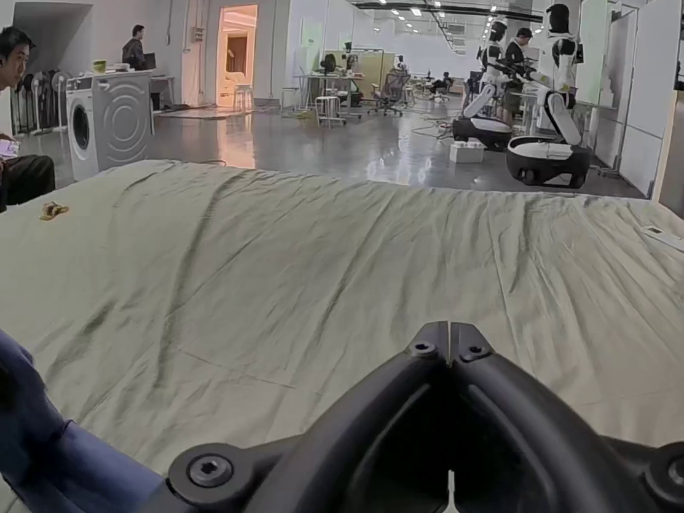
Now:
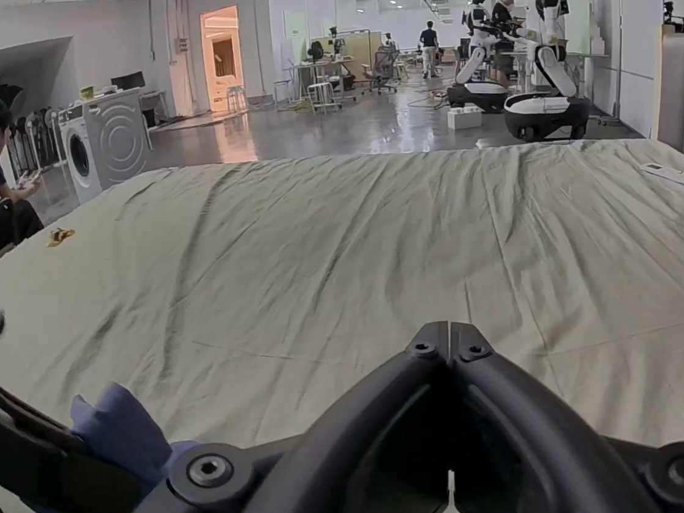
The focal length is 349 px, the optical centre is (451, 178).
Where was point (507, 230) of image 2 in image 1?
[511, 280]
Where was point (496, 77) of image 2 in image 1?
[502, 115]
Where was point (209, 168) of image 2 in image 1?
[212, 168]
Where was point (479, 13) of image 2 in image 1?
[495, 50]
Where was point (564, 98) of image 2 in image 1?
[568, 146]
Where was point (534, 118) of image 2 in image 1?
[536, 162]
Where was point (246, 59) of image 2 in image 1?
[259, 59]
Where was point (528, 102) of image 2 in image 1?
[532, 145]
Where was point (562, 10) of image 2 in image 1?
[577, 59]
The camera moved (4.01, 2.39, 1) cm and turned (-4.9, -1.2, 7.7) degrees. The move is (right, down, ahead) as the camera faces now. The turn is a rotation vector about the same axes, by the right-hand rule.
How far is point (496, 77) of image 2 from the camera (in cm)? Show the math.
In image 1: (502, 115)
Lens distortion: small
With the camera's turn undone = (502, 115) rotated by (4.9, 1.2, -7.7) degrees = (499, 76)
Parallax in x = 499 - 496 = 3 px, too small to triangulate
Depth by eye: about 476.5 cm
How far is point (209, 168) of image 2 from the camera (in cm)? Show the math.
In image 1: (212, 168)
Lens distortion: too large to triangulate
Depth by eye: about 100.5 cm
